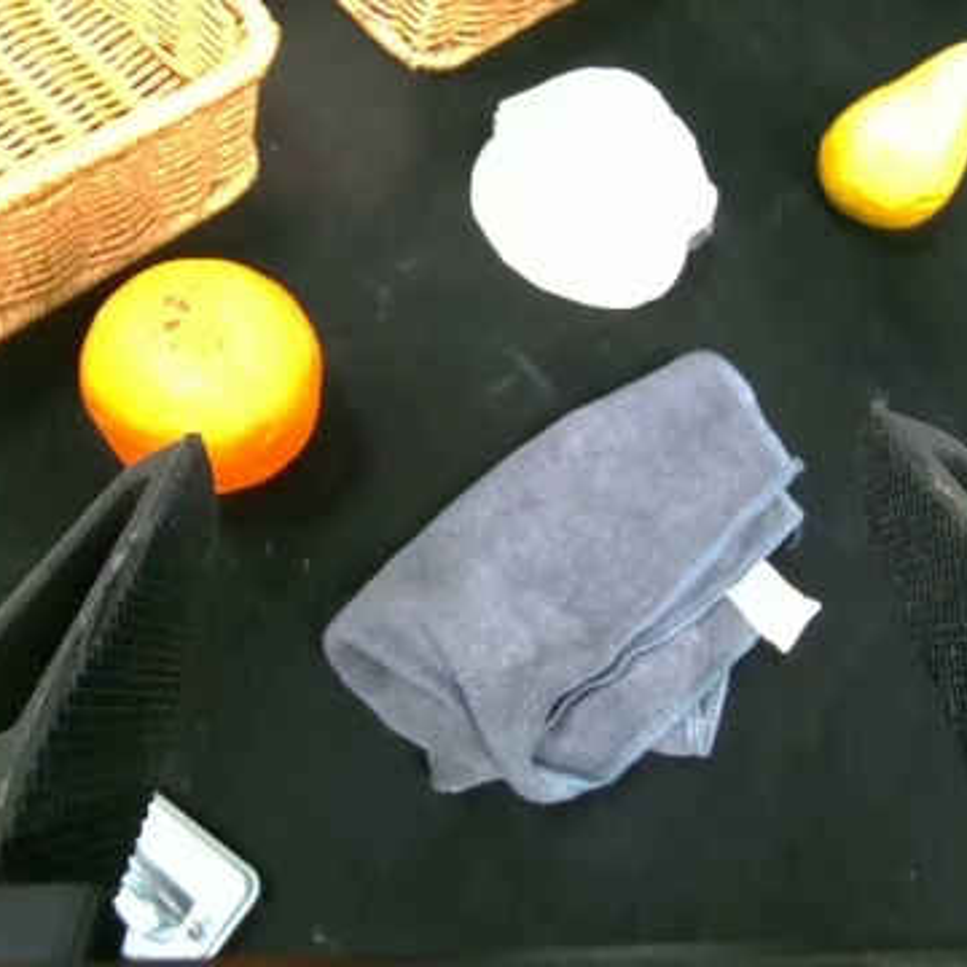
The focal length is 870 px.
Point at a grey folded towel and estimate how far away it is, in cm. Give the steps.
Location: (578, 605)
Opposite edges: (492, 471), (716, 732)
Size in pixels = √((716 - 492)² + (732 - 471)²) = 344 px
Physical size ≈ 11.9 cm
Distance from the camera = focal length × physical size / size in pixels = 870 × 11.9 / 344 = 30.1 cm
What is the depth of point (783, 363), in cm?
39.1
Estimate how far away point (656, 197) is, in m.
0.362
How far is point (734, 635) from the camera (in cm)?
30.4
